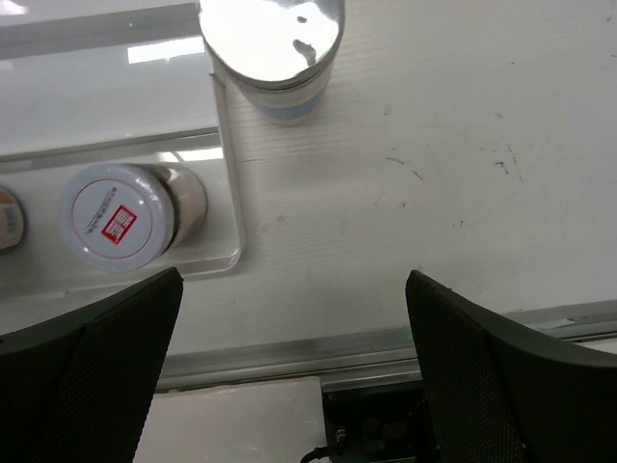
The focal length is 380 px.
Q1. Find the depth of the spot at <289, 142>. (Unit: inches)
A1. 11.7 inches

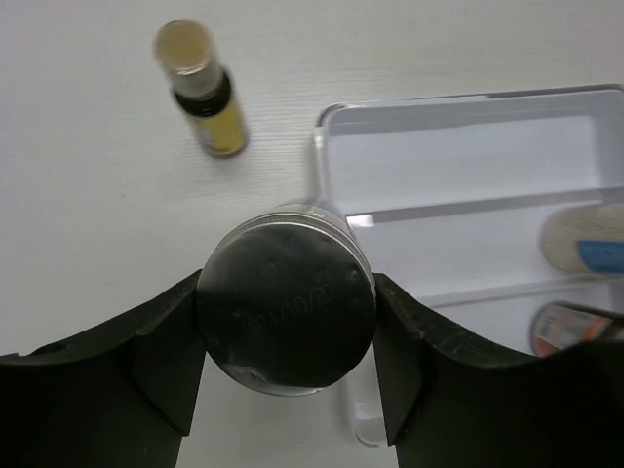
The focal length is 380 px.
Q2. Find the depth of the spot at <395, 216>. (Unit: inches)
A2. 13.2 inches

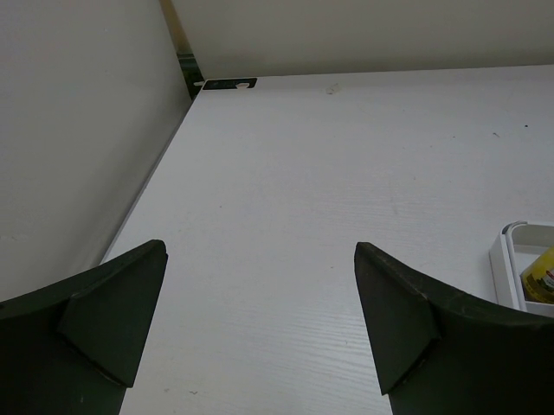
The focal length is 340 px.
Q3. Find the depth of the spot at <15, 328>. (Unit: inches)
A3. 2.5 inches

